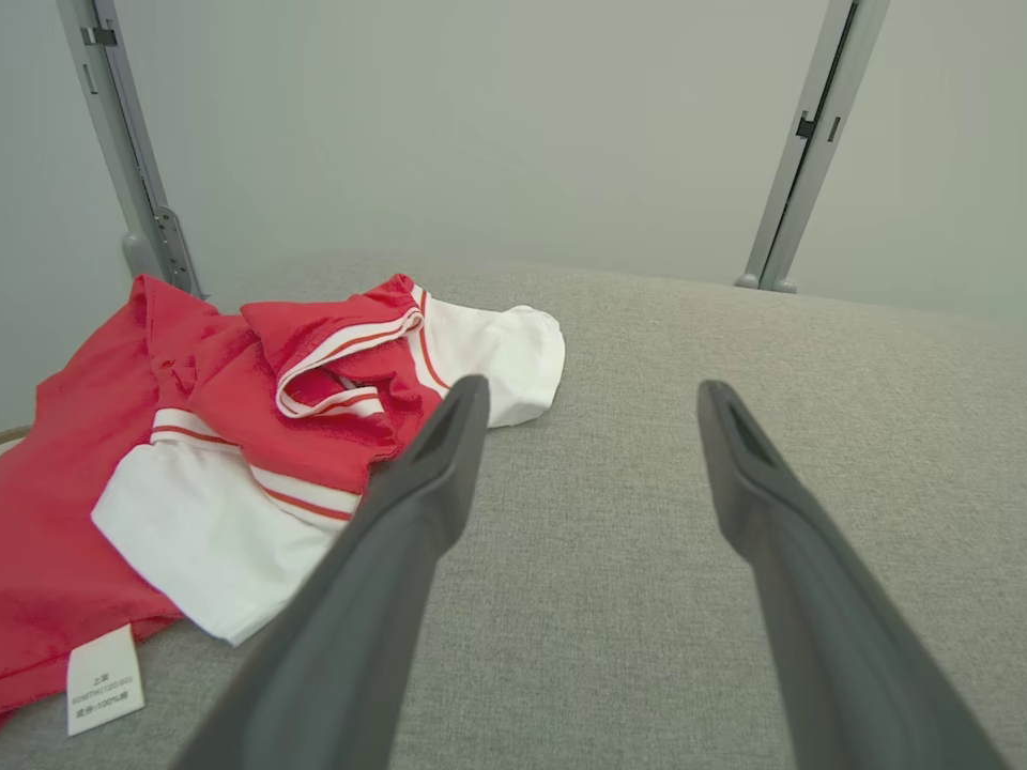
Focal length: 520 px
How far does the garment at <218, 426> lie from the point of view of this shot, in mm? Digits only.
249
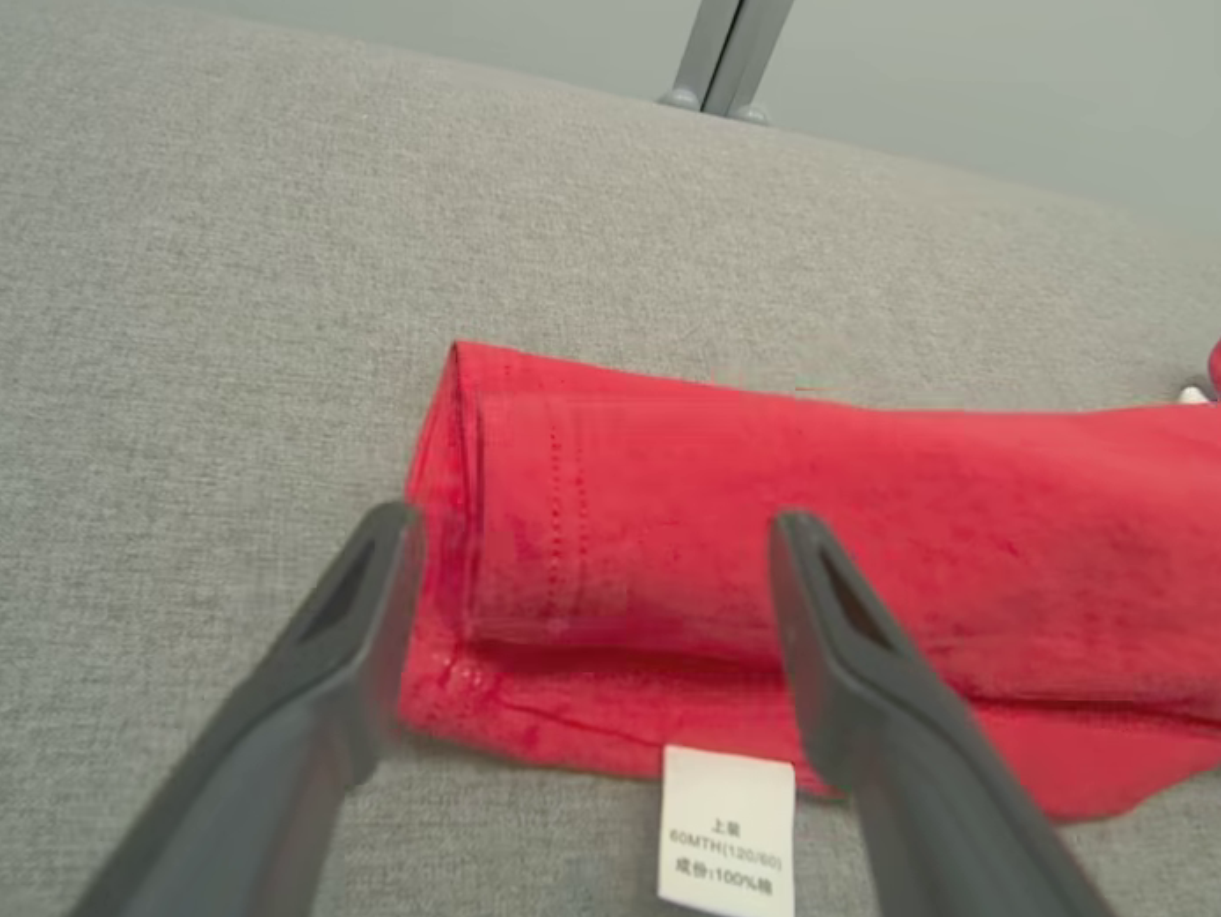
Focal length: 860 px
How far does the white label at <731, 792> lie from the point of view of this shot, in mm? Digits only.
161
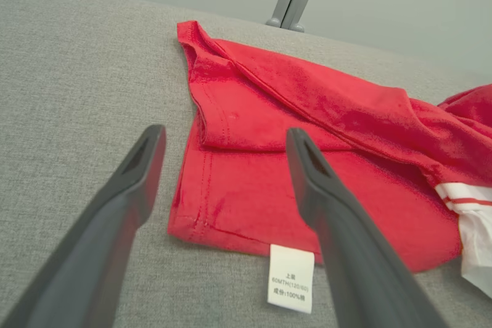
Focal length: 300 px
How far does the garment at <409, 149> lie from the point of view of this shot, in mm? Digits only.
230
